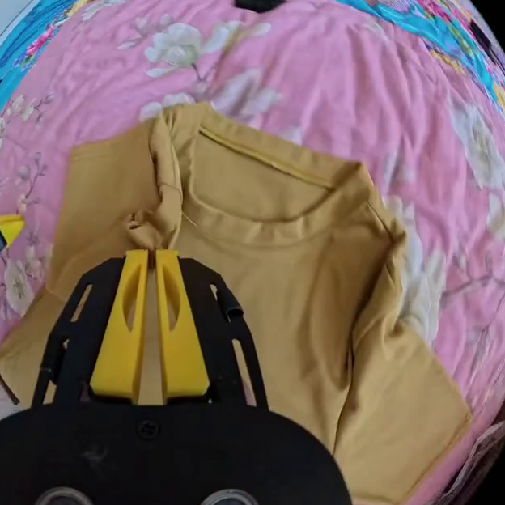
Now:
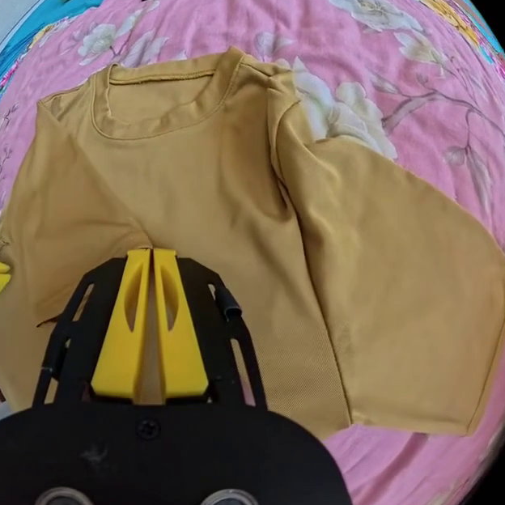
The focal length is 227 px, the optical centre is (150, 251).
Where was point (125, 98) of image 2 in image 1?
[215, 163]
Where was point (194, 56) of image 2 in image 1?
[313, 146]
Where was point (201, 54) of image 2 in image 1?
[321, 148]
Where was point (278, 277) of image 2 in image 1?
[318, 419]
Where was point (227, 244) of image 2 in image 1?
[292, 386]
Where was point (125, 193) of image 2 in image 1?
hidden
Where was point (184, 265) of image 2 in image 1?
on the gripper
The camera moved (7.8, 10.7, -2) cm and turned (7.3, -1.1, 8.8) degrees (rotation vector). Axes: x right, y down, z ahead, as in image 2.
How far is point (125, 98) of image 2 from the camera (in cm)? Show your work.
In image 1: (215, 163)
Lens distortion: too large to triangulate
Depth ≈ 21.4 cm
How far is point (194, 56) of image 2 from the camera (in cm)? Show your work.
In image 1: (313, 146)
Lens distortion: too large to triangulate
Depth ≈ 17.5 cm
